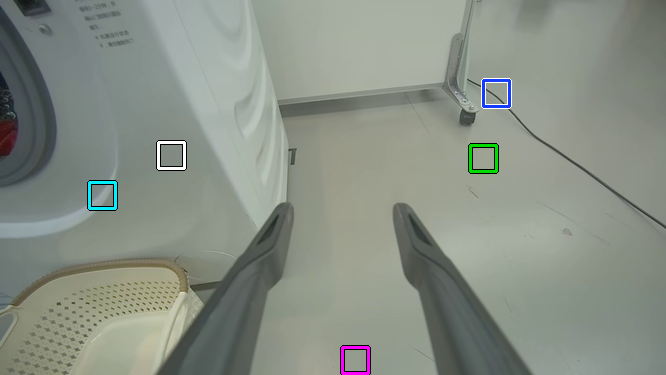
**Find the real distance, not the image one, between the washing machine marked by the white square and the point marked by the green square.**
73.1cm

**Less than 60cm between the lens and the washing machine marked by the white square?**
yes

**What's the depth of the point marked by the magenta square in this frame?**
39.2cm

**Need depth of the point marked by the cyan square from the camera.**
30.5cm

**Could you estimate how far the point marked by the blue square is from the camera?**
94.2cm

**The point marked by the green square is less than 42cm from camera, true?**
no

